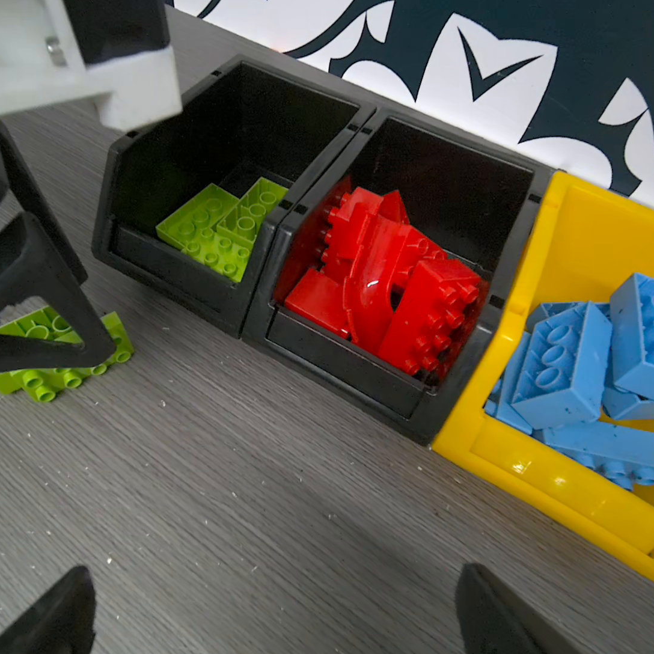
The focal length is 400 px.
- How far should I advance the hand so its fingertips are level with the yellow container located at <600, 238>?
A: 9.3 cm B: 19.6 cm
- B
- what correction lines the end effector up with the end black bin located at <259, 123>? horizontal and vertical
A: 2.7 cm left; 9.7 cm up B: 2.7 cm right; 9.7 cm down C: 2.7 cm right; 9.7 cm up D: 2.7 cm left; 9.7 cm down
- A
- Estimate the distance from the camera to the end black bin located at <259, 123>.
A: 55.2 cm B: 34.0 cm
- B
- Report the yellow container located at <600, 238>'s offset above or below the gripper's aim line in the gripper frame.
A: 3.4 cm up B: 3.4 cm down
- A
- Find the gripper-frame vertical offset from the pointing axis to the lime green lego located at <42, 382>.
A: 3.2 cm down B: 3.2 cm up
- A
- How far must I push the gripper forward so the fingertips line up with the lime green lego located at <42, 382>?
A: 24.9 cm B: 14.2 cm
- B
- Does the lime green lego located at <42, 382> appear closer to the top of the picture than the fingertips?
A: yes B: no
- A
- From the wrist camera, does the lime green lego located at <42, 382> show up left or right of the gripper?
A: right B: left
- B
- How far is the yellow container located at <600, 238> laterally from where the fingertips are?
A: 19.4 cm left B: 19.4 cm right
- B
